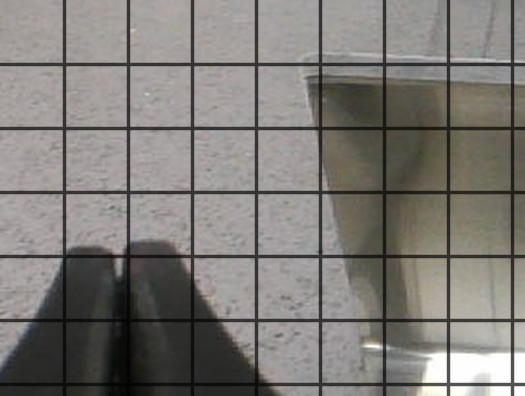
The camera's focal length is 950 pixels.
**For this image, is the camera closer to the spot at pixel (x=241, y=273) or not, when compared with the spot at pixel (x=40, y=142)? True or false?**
True.

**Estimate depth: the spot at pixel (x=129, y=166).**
Roughly 43.9 cm.

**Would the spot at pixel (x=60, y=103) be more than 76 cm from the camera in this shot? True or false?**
False.

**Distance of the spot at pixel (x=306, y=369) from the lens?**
Roughly 32.2 cm.

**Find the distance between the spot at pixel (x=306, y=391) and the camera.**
Roughly 31.4 cm.

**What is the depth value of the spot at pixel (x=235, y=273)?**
Roughly 36.8 cm.

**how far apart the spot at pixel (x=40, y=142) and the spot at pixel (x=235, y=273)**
Roughly 13.8 cm.

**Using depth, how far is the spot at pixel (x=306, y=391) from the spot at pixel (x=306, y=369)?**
Roughly 1.0 cm.

